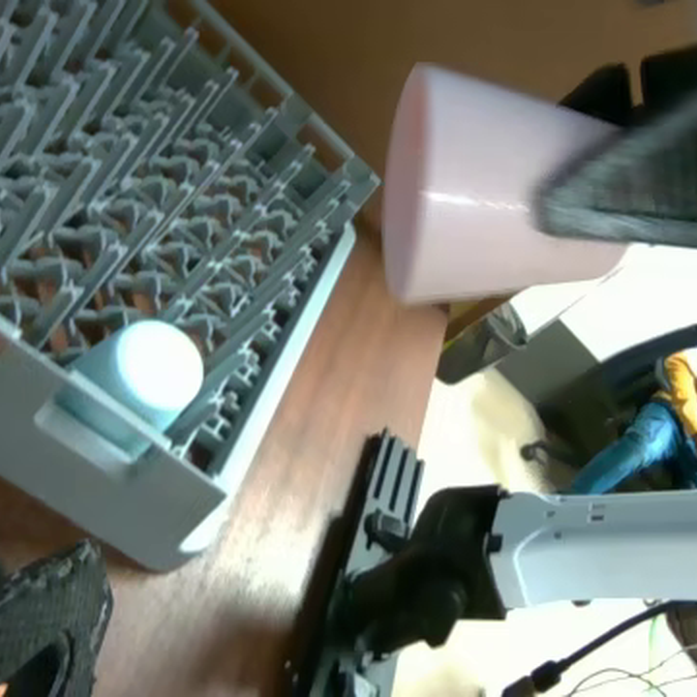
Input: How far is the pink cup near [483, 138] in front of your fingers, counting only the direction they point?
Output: 13.4cm.
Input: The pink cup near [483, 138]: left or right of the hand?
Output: Right.
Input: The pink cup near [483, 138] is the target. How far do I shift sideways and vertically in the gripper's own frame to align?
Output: 2.1cm to the right, 4.5cm up.
